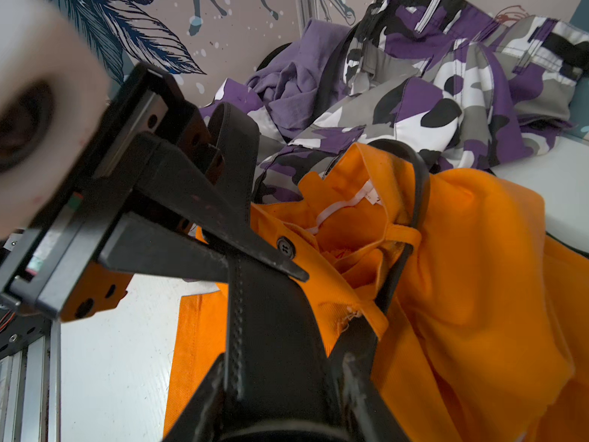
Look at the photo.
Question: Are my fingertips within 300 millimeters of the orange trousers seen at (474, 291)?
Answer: Yep.

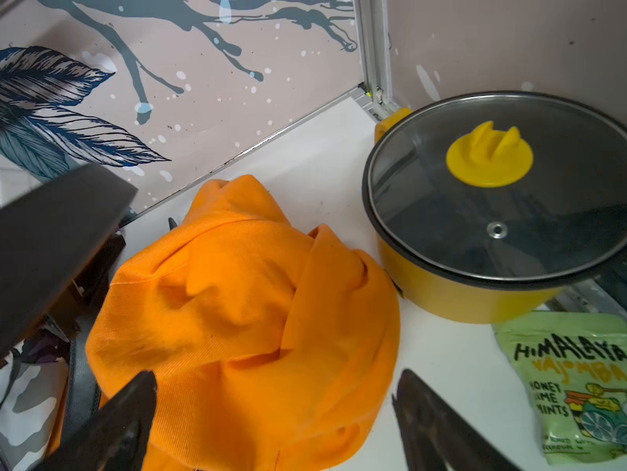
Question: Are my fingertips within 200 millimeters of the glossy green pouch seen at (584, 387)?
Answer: Nope.

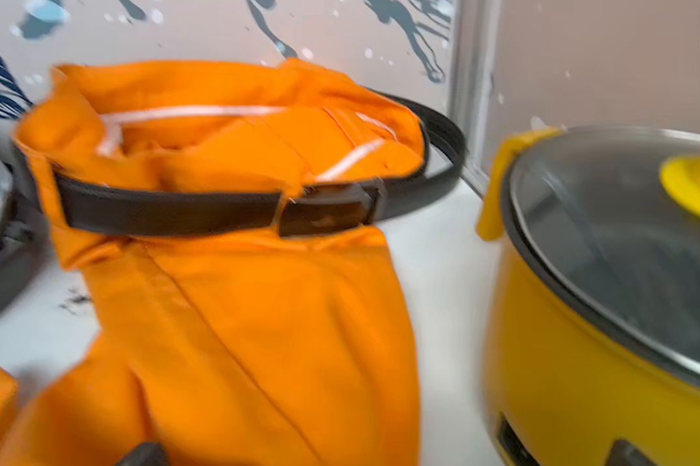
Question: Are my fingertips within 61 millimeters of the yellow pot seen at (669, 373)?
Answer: Nope.

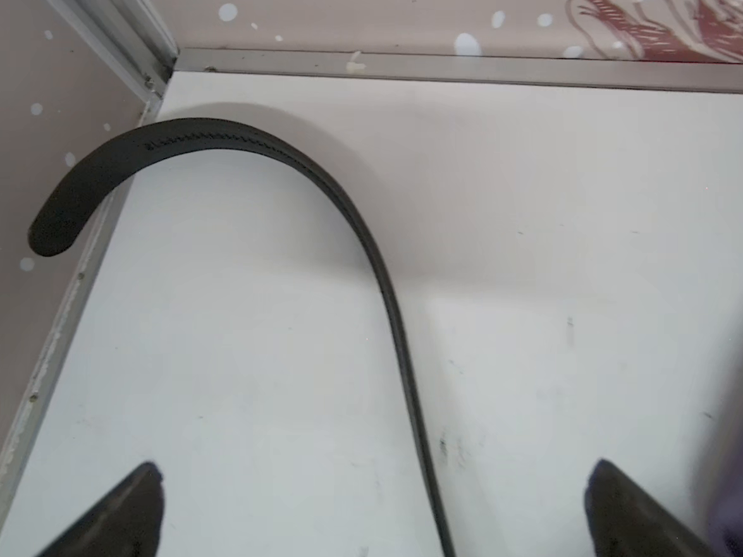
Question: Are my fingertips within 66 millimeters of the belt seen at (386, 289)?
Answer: Nope.

